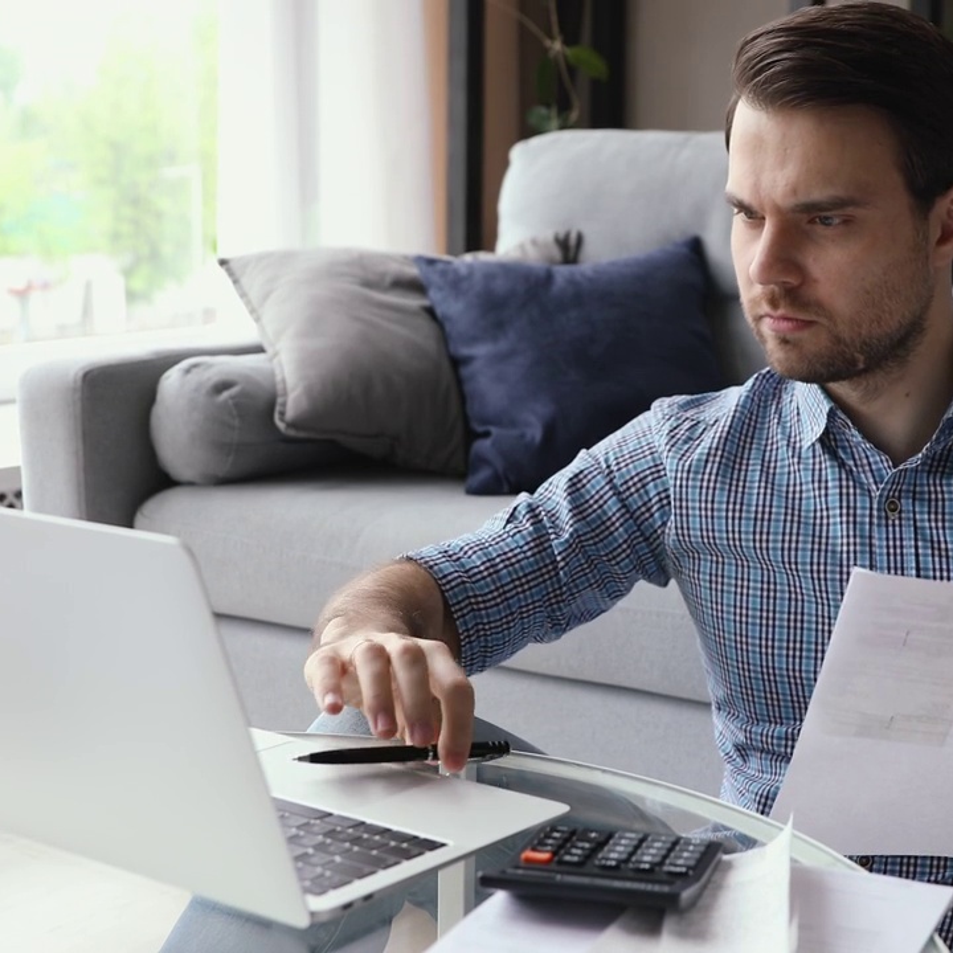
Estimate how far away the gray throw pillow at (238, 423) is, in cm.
223.2
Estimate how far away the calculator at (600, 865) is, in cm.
79.6
